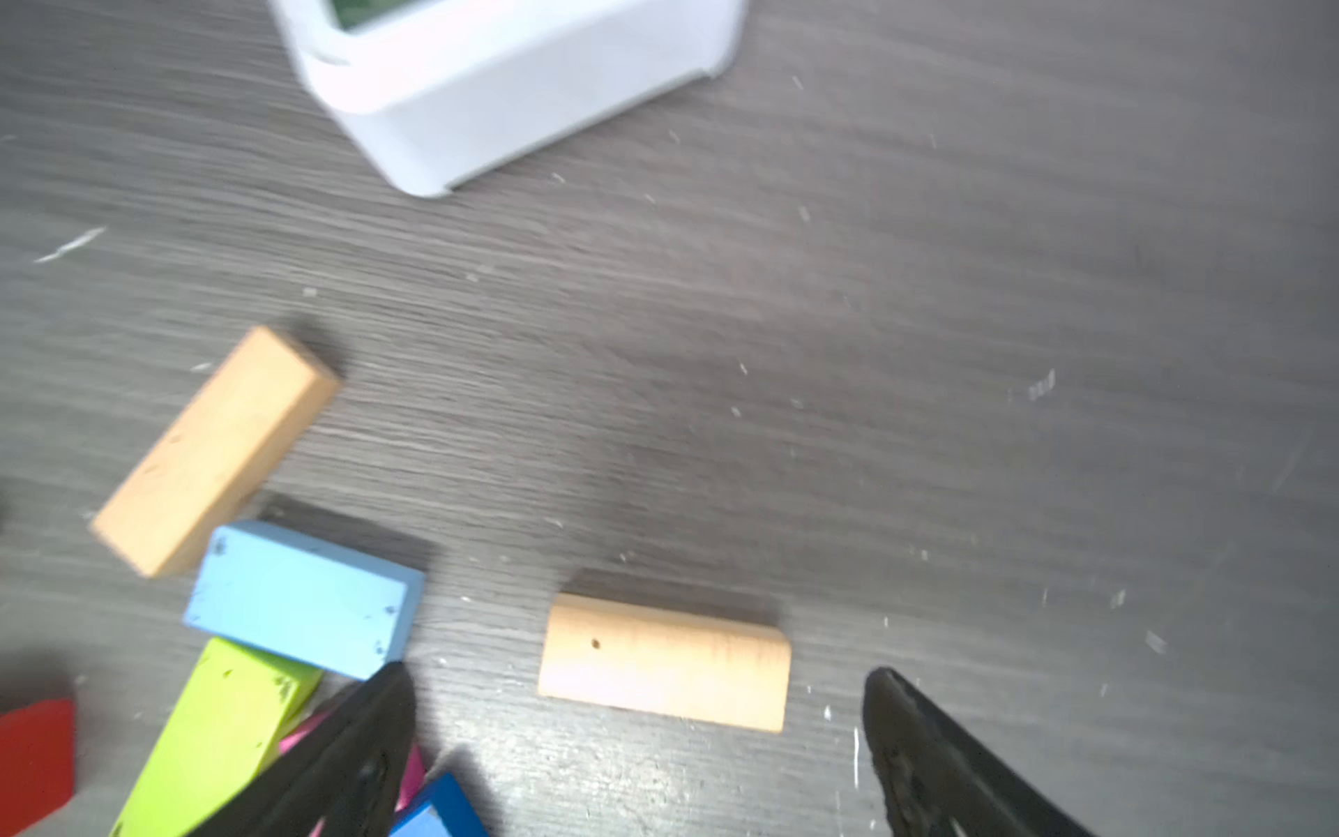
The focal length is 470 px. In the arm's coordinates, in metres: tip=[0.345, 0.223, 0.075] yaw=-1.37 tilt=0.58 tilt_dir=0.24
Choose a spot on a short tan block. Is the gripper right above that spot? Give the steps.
Short tan block: at (248, 413)
Spot straight below the gripper: (644, 620)
Error right in the picture ~ -0.124 m
Error up in the picture ~ 0.059 m
Picture right, in the arm's axes = (cos(yaw), sin(yaw)) = (cos(-1.37), sin(-1.37)) = (0.199, -0.980)
Picture up, in the arm's axes = (-sin(yaw), cos(yaw)) = (0.980, 0.199)
Move = error right * picture right + error up * picture up = -0.124 * (0.199, -0.980) + 0.059 * (0.980, 0.199) = (0.033, 0.133) m
New position = tip + move = (0.345, 0.223) + (0.033, 0.133) = (0.378, 0.356) m
Distance to move = sqrt(0.033**2 + 0.133**2) = 0.137 m
Lined up (within 0.02 m)? 0.137 >= 0.02, so no
